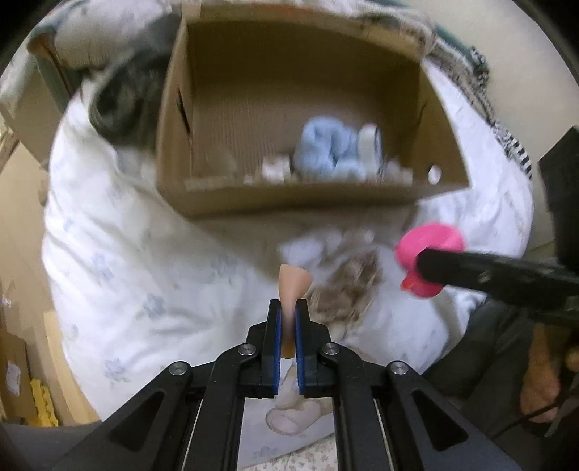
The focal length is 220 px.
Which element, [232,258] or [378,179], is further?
[232,258]

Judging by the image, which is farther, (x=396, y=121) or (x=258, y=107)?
(x=396, y=121)

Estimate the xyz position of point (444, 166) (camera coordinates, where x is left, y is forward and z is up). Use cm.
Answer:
(-19.0, 20.7, 9.7)

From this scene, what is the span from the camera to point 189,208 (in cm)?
16.7

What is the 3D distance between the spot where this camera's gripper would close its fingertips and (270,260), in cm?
7.7

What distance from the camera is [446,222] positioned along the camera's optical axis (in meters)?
0.271

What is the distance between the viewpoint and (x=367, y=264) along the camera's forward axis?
0.673 ft

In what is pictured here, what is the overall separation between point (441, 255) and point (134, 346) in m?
0.241

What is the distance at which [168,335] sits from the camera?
162mm

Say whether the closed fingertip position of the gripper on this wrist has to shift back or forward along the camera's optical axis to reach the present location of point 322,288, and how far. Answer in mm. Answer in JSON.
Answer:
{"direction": "forward", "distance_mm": 67}

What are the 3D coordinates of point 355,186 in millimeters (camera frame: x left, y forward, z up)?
(-52, 159, 46)

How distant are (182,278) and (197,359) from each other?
0.072m

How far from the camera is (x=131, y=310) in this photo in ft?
0.524

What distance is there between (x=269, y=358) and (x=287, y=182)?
101mm

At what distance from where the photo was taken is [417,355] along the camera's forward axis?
0.676 feet

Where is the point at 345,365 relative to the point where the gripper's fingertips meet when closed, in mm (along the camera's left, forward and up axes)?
(-21, -61, -7)

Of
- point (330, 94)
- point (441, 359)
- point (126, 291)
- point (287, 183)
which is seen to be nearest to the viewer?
point (287, 183)

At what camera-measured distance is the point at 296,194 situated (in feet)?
0.547

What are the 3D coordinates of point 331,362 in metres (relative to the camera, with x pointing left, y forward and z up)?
(-0.016, 0.073, -0.042)

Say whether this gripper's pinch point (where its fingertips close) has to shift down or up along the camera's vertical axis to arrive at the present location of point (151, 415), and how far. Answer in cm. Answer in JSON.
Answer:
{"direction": "down", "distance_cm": 1.8}

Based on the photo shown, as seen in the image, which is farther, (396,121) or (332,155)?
(396,121)

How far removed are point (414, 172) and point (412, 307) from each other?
178 millimetres

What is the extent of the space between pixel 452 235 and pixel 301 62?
24.9 cm

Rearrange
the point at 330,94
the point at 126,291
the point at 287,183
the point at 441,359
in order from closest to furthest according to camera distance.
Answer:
the point at 287,183, the point at 126,291, the point at 441,359, the point at 330,94

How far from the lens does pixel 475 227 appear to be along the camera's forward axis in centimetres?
28.4

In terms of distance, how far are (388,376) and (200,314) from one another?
0.513ft

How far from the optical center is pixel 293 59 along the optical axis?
19.7 centimetres
